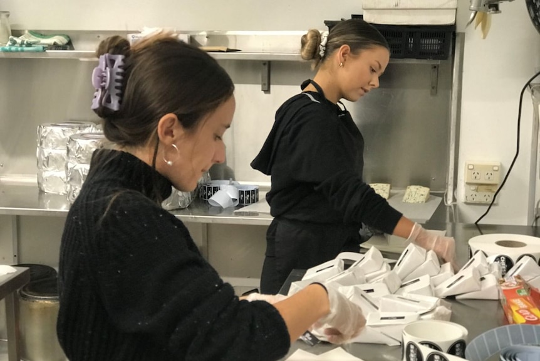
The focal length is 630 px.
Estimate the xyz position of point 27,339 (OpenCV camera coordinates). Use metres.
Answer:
(-1.00, 0.65, 2.58)

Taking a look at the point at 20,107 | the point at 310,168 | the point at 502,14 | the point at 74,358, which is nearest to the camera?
the point at 74,358

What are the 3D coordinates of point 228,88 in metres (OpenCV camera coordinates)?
(-0.06, -0.14, 0.92)

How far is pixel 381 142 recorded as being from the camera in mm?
2561

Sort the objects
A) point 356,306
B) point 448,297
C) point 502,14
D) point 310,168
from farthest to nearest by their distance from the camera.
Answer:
point 502,14, point 310,168, point 448,297, point 356,306

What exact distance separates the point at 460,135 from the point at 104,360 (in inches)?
75.5

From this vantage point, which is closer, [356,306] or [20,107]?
[356,306]

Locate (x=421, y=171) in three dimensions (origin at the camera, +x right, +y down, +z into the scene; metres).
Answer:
(0.61, -0.04, 2.55)

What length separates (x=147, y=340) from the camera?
826mm

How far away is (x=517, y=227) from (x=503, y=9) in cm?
86

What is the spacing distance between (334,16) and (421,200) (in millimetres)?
808

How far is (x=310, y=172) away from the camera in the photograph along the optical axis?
1.58 m

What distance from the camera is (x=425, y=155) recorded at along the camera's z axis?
2537 millimetres

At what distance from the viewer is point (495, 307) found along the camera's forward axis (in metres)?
1.21

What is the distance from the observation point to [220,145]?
0.95m

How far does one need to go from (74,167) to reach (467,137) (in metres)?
1.51

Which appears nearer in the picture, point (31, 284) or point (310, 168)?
point (310, 168)

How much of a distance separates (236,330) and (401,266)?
63cm

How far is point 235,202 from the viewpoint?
2.43m

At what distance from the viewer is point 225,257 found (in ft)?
9.00

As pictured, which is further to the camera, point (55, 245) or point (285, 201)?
point (55, 245)

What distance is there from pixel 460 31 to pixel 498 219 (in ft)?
2.41

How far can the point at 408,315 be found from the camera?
106 cm
